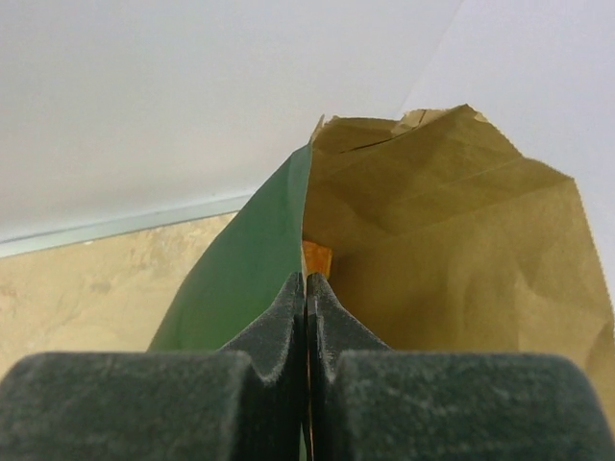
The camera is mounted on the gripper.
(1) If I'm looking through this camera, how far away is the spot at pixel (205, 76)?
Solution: 42.6 cm.
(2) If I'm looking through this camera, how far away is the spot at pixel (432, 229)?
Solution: 21.1 cm.
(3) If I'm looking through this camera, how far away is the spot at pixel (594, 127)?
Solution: 37.1 cm.
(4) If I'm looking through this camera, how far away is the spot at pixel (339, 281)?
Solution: 23.1 cm.
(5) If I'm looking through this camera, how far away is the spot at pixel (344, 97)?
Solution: 54.2 cm.
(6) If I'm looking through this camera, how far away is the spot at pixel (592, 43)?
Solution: 36.0 cm.
